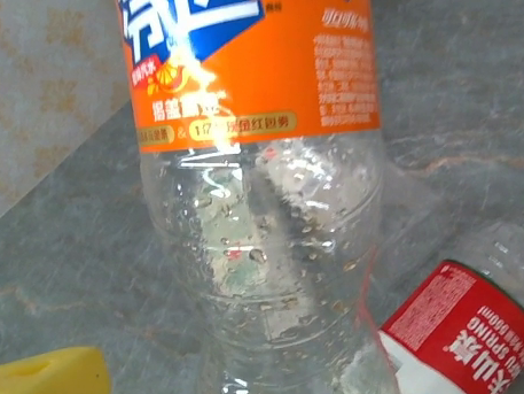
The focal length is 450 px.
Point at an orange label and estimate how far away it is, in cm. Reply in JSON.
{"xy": [247, 26], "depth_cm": 9.8}
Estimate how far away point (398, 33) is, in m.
0.48
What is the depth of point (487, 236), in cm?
24.1
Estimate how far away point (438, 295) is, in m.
0.23
